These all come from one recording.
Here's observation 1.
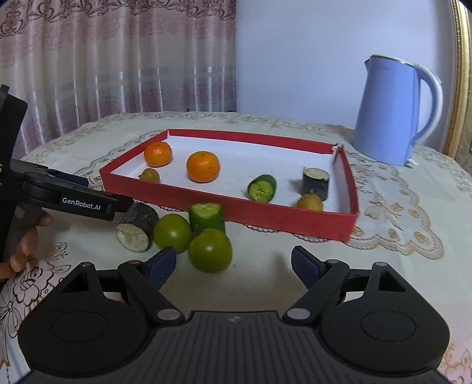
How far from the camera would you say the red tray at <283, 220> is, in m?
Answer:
0.20
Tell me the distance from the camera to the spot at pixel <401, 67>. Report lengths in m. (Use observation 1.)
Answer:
0.28
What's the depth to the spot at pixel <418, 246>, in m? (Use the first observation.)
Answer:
0.18
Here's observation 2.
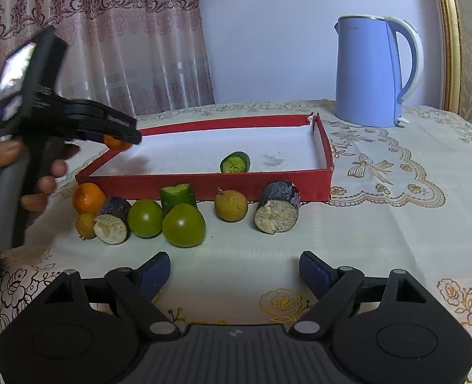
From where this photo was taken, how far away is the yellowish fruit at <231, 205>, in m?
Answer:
0.21
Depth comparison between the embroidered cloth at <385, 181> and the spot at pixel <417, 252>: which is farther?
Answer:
embroidered cloth at <385, 181>
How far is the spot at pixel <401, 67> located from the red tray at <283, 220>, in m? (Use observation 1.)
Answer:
0.40
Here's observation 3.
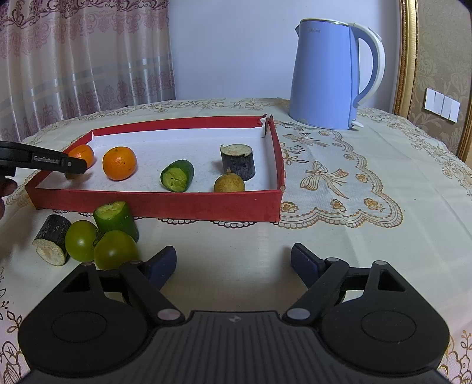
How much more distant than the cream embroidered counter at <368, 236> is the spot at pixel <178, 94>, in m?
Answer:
1.08
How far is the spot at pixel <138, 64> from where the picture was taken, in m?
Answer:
1.00
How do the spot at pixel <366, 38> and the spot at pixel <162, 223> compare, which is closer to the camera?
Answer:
spot at pixel <162, 223>
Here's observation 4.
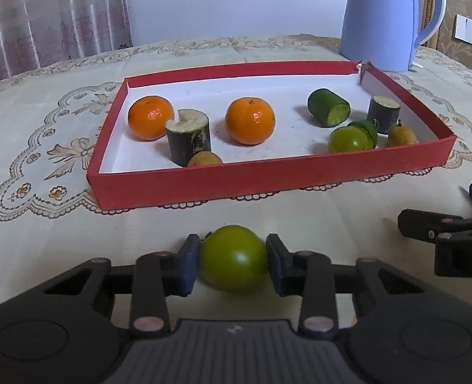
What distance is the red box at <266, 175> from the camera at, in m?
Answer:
0.19
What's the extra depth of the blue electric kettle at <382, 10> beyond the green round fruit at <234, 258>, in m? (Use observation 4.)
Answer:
0.26
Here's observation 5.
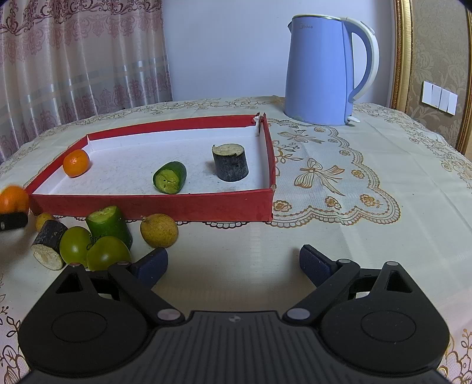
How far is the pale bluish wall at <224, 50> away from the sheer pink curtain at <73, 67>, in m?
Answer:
0.77
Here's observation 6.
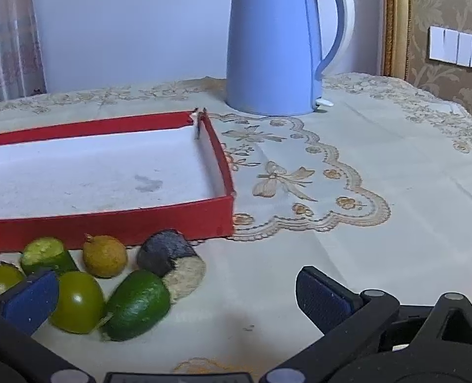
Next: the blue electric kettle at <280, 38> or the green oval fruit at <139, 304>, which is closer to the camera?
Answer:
green oval fruit
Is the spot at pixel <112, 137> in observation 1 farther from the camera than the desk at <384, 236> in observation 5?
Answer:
Yes
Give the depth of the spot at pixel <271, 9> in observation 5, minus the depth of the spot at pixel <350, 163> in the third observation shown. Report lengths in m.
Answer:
0.47
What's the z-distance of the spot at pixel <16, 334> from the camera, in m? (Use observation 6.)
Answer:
0.06
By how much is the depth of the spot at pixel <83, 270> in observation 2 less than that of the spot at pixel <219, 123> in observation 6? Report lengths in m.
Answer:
0.32
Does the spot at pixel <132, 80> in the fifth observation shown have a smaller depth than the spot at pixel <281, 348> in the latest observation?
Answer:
No
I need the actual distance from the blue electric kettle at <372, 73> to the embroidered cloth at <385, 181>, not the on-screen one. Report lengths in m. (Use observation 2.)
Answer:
0.27
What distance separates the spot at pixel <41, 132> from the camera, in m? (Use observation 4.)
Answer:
0.28
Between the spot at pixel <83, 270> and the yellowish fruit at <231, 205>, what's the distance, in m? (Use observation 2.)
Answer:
0.14
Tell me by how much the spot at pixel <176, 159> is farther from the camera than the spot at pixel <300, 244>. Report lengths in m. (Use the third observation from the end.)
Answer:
0.05
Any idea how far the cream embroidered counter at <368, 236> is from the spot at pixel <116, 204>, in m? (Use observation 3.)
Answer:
0.22
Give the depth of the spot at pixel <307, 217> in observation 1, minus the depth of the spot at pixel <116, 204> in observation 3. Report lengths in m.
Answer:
0.03
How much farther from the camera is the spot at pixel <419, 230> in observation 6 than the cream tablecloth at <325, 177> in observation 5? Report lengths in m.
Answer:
0.04
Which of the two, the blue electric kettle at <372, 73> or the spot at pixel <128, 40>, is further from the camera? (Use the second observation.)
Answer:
spot at pixel <128, 40>
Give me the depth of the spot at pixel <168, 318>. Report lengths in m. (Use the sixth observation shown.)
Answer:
0.20
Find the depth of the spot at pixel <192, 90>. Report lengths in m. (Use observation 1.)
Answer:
1.15
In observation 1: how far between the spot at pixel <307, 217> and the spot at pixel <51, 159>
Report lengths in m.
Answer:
0.55
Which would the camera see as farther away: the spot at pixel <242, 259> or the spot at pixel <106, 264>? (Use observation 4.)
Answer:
spot at pixel <242, 259>
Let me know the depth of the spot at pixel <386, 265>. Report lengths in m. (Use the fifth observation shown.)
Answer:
0.07
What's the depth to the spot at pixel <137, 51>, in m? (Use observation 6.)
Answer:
1.15
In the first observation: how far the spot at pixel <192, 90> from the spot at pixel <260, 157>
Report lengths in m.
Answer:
1.00
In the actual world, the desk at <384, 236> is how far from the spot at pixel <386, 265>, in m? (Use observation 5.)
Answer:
0.11
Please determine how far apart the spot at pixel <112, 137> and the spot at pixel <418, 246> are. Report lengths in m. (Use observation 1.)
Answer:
0.64
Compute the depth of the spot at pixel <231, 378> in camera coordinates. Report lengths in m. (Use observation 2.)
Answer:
0.04
